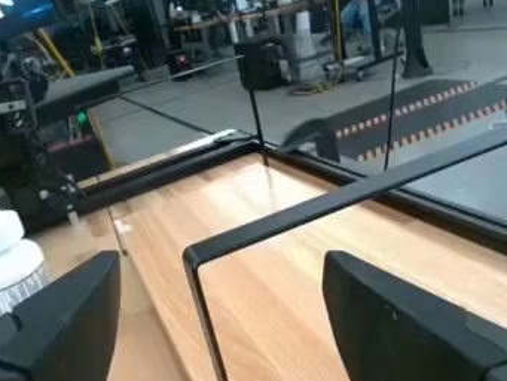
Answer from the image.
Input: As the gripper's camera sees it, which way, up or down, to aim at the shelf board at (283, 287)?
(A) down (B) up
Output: A
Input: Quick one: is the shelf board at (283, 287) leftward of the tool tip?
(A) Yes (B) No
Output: B
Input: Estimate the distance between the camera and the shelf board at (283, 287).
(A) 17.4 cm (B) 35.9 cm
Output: B
